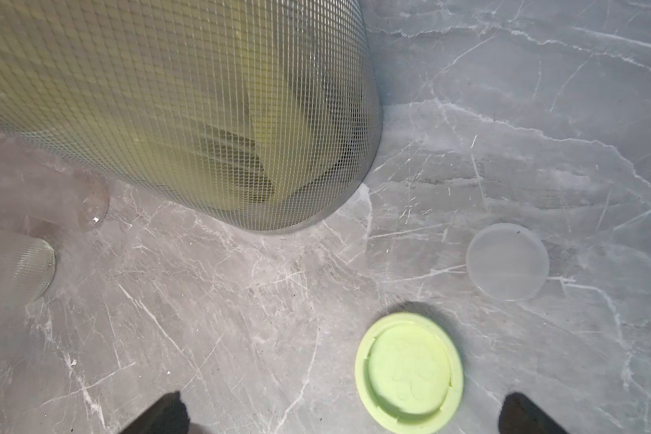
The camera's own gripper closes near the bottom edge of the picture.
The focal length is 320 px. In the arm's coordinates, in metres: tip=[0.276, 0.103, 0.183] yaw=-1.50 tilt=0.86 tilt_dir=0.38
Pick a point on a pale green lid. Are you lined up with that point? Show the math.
Pale green lid: at (408, 376)
Going straight down, the gripper lands at: (417, 374)
Gap right in the picture ~ -0.006 m
Gap up in the picture ~ -0.003 m
Picture right, in the arm's axes = (cos(yaw), sin(yaw)) = (cos(-1.50), sin(-1.50)) = (0.071, -0.997)
Picture up, in the arm's axes = (-sin(yaw), cos(yaw)) = (0.997, 0.071)
Move = gap right * picture right + gap up * picture up = -0.006 * (0.071, -0.997) + (-0.003) * (0.997, 0.071) = (-0.003, 0.006) m
Goal = tip + move = (0.276, 0.103) + (-0.003, 0.006) = (0.273, 0.109) m
Distance to move = sqrt((-0.003)**2 + 0.006**2) = 0.007 m
Lined up (within 0.02 m)? 0.007 < 0.02, so yes
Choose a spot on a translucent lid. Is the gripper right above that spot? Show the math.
Translucent lid: at (507, 261)
Going straight down, the gripper lands at: (417, 374)
Gap right in the picture ~ 0.072 m
Gap up in the picture ~ 0.074 m
Picture right, in the arm's axes = (cos(yaw), sin(yaw)) = (cos(-1.50), sin(-1.50)) = (0.071, -0.997)
Picture up, in the arm's axes = (-sin(yaw), cos(yaw)) = (0.997, 0.071)
Move = gap right * picture right + gap up * picture up = 0.072 * (0.071, -0.997) + 0.074 * (0.997, 0.071) = (0.079, -0.067) m
Goal = tip + move = (0.276, 0.103) + (0.079, -0.067) = (0.355, 0.036) m
Distance to move = sqrt(0.079**2 + (-0.067)**2) = 0.104 m
Lined up (within 0.02 m)? 0.104 >= 0.02, so no
